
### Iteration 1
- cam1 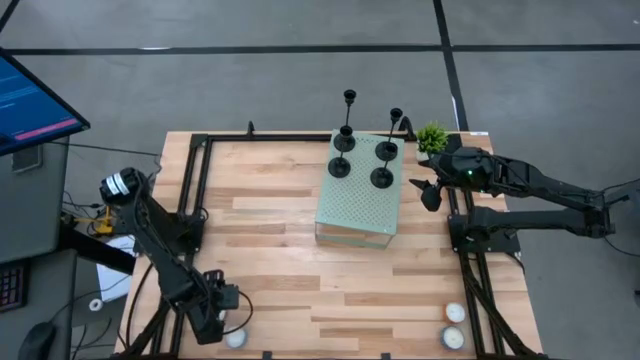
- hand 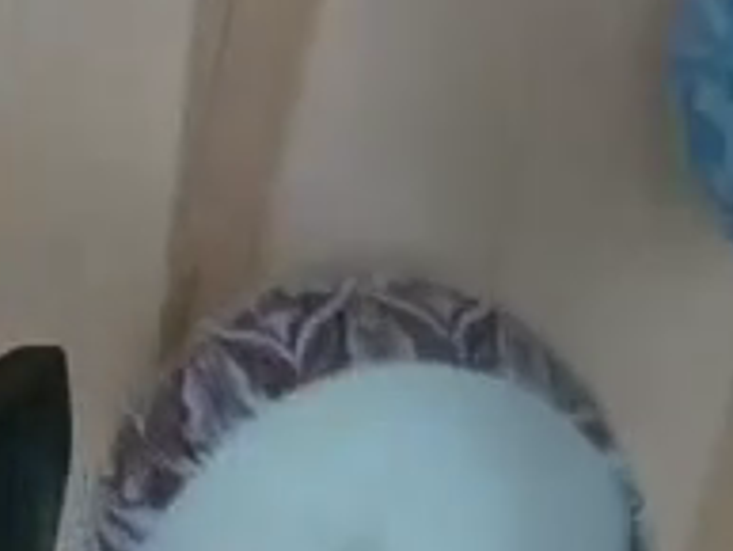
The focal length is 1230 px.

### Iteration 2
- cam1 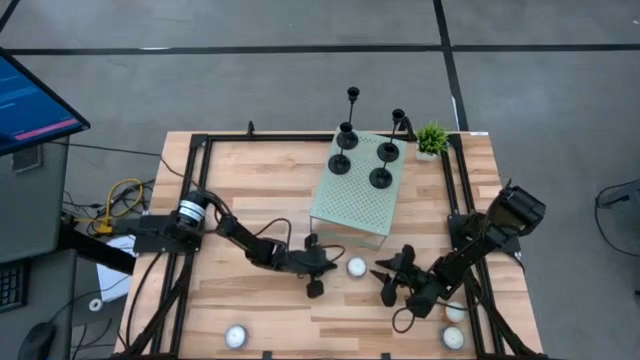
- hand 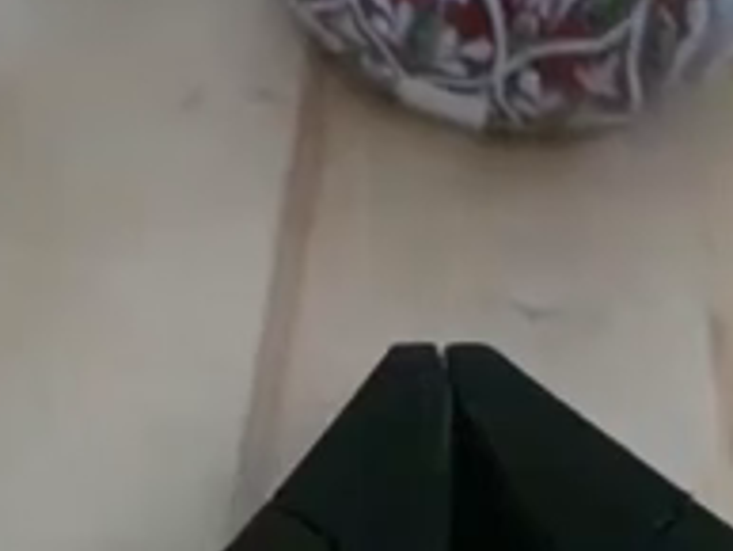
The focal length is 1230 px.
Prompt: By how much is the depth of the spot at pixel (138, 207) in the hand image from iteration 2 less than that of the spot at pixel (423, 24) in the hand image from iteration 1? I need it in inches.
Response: 1.0 in

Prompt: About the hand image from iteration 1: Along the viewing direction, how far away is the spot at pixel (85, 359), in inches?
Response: 6.6 in

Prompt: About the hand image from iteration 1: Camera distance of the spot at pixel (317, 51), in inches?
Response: 6.4 in

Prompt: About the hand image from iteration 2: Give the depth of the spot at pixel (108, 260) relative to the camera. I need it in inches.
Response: 5.3 in

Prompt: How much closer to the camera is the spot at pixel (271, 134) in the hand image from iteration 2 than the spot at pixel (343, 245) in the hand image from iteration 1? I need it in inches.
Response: 0.9 in

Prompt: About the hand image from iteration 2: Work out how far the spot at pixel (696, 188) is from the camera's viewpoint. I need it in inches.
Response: 5.8 in

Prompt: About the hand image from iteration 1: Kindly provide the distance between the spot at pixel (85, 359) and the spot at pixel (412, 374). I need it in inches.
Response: 2.0 in

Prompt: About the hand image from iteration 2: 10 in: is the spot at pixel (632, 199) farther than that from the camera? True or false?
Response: False

